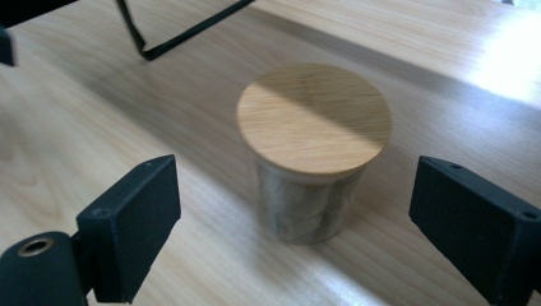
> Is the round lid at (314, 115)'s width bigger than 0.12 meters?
no
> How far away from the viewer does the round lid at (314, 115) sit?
121 millimeters
